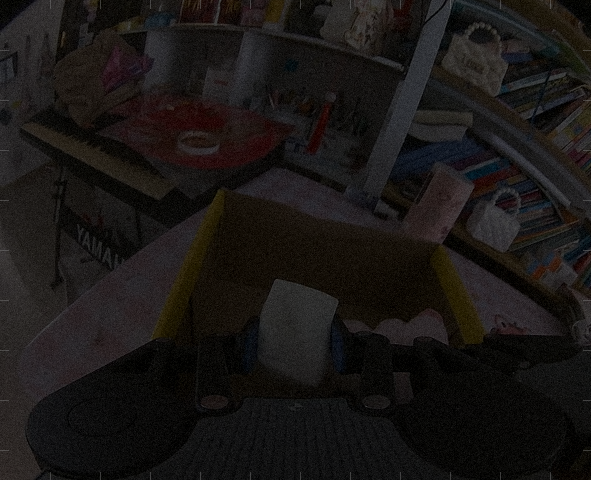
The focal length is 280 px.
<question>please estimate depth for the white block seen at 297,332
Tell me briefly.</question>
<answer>The depth is 0.130m.</answer>
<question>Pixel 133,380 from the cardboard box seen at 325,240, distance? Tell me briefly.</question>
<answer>Approximately 0.227m.</answer>
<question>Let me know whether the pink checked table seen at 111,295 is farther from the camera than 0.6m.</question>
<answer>no</answer>
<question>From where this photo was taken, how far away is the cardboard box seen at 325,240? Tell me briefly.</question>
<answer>It's 0.270m away.</answer>
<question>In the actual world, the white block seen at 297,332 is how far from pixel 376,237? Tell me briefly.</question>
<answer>Close to 0.167m.</answer>
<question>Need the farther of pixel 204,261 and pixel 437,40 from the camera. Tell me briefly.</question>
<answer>Pixel 437,40, I'd say.</answer>
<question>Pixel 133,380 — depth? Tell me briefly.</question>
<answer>The camera is 0.062m from pixel 133,380.</answer>
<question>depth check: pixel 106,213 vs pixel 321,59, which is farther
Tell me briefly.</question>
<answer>Looks like pixel 106,213.</answer>
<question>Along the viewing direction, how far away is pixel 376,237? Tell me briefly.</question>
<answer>Around 0.266m.</answer>
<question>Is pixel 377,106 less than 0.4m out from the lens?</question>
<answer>no</answer>
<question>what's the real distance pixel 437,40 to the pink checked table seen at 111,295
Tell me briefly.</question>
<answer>It's about 0.640m.</answer>
